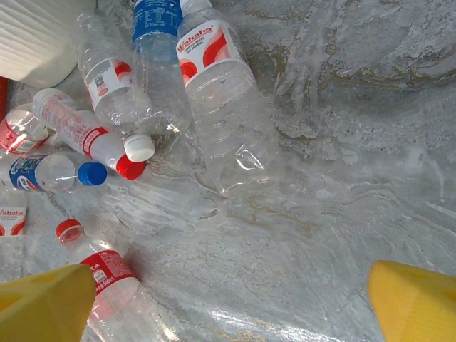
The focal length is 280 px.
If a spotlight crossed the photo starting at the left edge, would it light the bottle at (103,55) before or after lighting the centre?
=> Before
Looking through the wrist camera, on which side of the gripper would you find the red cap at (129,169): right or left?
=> Left
